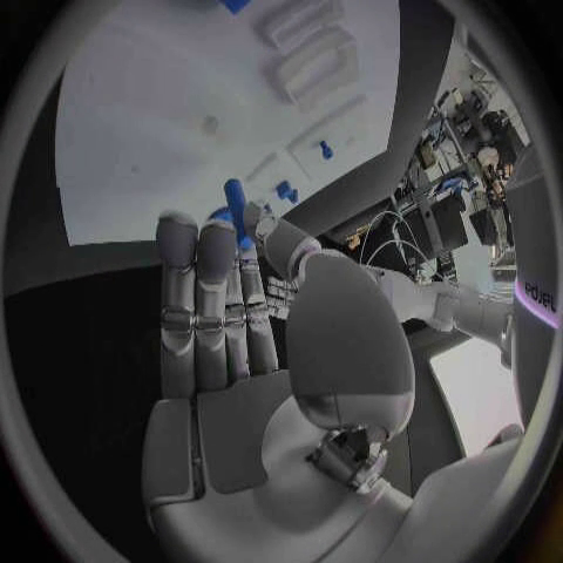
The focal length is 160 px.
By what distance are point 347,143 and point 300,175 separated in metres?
0.088

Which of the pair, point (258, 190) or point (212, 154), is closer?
point (212, 154)

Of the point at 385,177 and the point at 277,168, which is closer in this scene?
the point at 277,168

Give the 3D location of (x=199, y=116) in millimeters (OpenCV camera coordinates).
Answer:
(-67, -113, 98)

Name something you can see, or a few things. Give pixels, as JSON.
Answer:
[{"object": "blue peg", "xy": [239, 208]}, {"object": "board", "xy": [130, 141]}]

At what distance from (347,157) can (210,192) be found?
23.4 cm

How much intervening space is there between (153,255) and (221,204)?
0.601 feet

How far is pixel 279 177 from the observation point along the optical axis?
0.748ft

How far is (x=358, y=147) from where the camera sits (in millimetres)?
213

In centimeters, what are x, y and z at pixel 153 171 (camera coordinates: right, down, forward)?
(-12.8, -8.9, 11.7)

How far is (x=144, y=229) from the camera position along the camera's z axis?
0.183 m

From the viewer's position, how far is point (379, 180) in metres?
0.371

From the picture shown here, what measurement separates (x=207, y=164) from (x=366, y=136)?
24.0 centimetres

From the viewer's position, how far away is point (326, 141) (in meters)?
0.182

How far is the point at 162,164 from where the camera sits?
11.8 centimetres

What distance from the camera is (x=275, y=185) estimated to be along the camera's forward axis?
0.245m

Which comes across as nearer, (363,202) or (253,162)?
(253,162)

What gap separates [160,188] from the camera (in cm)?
14.2
